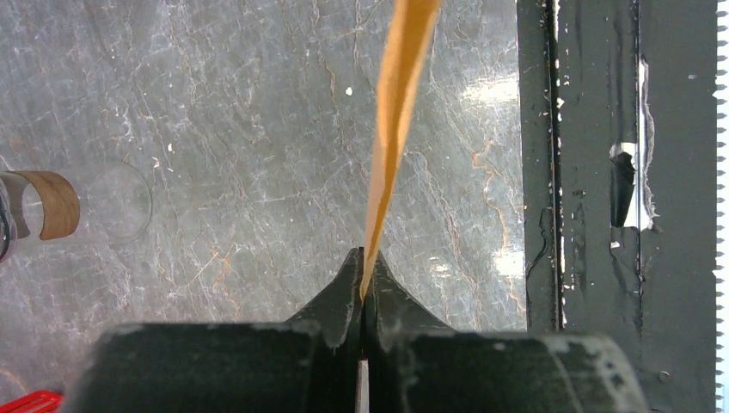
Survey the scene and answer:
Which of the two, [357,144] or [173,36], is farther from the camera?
[173,36]

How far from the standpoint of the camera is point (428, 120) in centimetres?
33.4

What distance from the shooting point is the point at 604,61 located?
0.980ft

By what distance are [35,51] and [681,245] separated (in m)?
0.675

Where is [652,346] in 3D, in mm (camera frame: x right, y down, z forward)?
(238, 117, 309)

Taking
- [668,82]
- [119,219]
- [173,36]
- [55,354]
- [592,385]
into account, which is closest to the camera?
[592,385]

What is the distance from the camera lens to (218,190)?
38.5 cm

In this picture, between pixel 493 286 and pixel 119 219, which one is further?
pixel 119 219

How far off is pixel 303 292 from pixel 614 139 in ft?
1.022

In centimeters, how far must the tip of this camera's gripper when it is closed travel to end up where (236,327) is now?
11.7

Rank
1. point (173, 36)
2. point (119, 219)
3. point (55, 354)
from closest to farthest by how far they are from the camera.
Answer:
point (173, 36) → point (119, 219) → point (55, 354)

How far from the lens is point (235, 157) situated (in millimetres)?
377

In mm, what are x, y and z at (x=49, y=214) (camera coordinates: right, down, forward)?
(-268, 6, 307)

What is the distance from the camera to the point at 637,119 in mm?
296

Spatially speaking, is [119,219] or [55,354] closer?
[119,219]

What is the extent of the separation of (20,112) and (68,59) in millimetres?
93

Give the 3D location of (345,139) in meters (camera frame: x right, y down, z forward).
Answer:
(-0.024, -0.064, 0.352)

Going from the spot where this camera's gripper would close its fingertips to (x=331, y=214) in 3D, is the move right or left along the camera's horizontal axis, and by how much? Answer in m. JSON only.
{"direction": "left", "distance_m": 0.036}

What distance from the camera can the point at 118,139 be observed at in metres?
0.405

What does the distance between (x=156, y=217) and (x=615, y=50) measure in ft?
1.527

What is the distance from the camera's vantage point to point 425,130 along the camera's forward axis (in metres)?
0.335

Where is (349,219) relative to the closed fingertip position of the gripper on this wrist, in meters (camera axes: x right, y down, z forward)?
(-0.018, -0.007, 0.209)

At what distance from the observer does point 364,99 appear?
0.344 m

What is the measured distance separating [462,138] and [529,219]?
9.3 centimetres

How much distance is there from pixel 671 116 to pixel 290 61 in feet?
1.080

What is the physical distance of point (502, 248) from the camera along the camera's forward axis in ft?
1.088

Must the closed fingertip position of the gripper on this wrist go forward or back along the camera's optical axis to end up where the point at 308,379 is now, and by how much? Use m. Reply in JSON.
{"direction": "back", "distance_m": 0.116}
